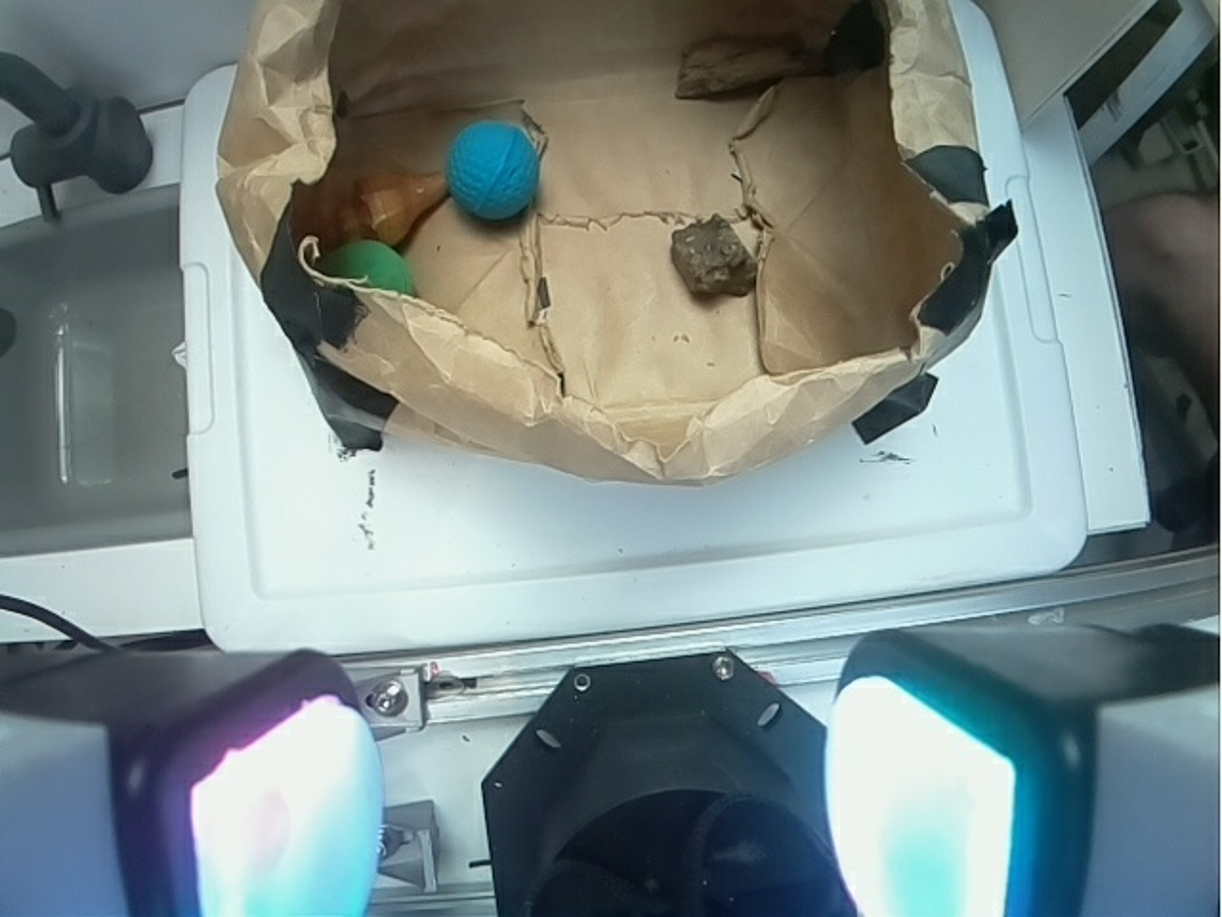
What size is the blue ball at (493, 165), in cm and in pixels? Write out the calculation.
Physical span ≈ 3.9 cm
Edges: (493, 123), (493, 218)
Span in the image = 218 − 123 = 95 px
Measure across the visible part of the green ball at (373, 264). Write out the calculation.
Physical span ≈ 3.3 cm
Edges: (330, 252), (409, 274)
Span in the image = √((409 − 330)² + (274 − 252)²) = 82 px
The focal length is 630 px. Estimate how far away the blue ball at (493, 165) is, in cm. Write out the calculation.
Depth = focal length × physical span / span in the image = 630 × 3.9 / 95 = 25.9 cm
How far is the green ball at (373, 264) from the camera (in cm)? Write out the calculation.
Depth = focal length × physical span / span in the image = 630 × 3.3 / 82 = 25.4 cm
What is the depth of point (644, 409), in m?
0.282
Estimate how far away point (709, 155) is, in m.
0.294
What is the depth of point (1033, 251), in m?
0.288
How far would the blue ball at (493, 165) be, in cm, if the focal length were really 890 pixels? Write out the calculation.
Depth = focal length × physical span / span in the image = 890 × 3.9 / 95 = 36.5 cm
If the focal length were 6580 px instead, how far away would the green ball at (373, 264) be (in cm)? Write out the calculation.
Depth = focal length × physical span / span in the image = 6580 × 3.3 / 82 = 264.8 cm
